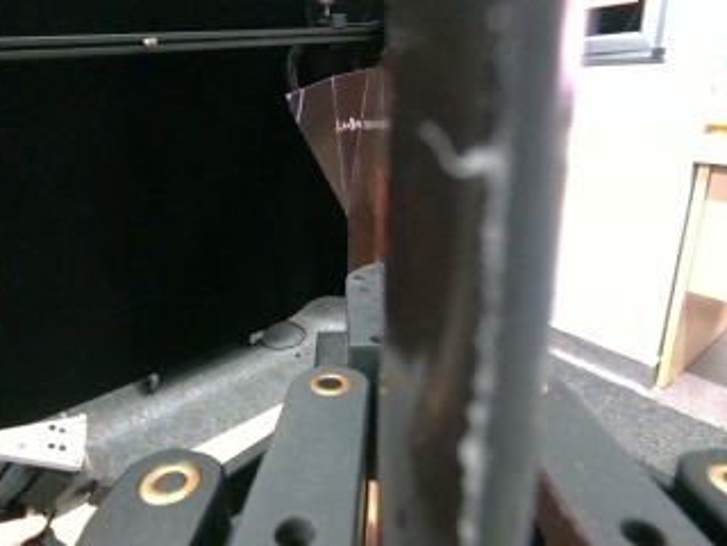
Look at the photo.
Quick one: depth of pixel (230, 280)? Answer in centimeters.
153.8cm
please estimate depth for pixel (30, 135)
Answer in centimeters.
105.8cm
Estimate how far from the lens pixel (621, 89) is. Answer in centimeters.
127.3cm
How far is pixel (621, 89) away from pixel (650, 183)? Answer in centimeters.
25.3cm
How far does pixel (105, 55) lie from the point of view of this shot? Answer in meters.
1.040m
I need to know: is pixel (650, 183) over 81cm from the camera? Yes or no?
Yes
